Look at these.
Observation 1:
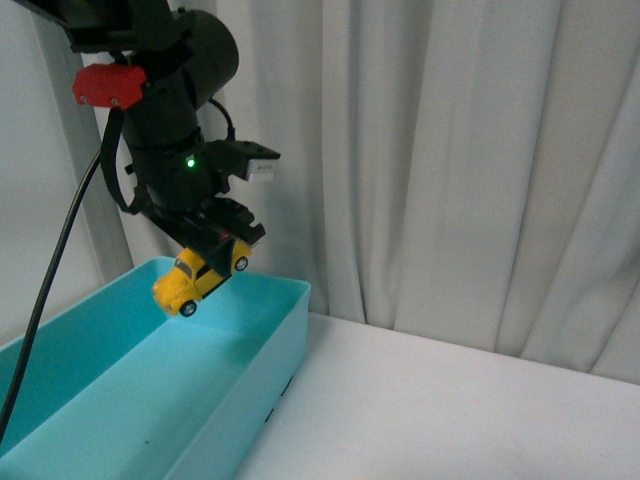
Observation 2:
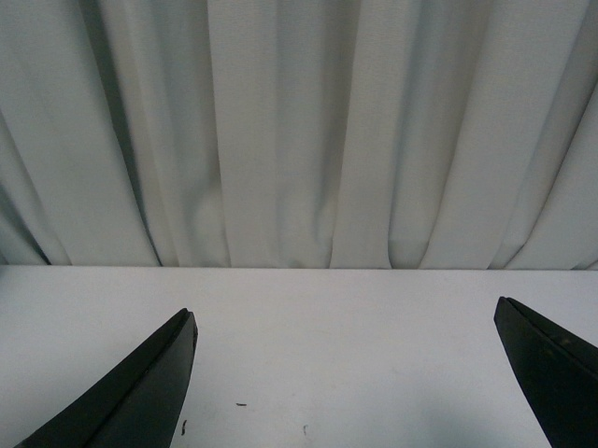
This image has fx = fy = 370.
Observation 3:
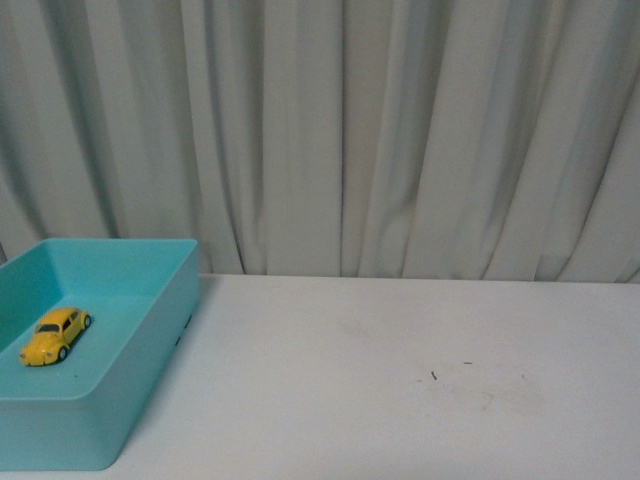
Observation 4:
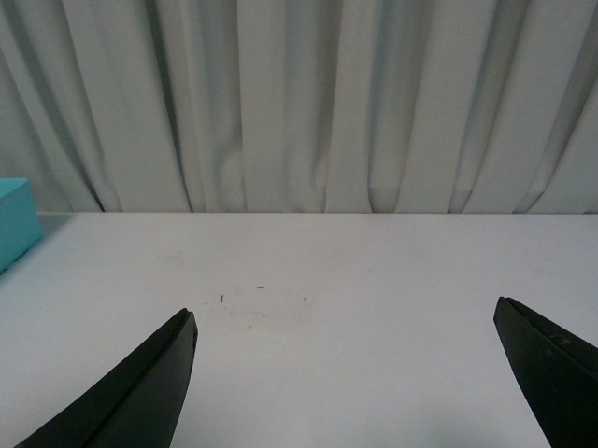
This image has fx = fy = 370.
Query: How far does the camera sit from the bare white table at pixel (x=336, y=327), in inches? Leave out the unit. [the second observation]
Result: 17.5
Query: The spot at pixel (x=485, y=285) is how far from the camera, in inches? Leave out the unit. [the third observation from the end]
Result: 19.9
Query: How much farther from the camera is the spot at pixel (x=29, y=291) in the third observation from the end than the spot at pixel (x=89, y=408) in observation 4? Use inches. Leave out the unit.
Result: 17.2
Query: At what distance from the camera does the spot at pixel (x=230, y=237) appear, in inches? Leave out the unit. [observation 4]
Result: 24.5
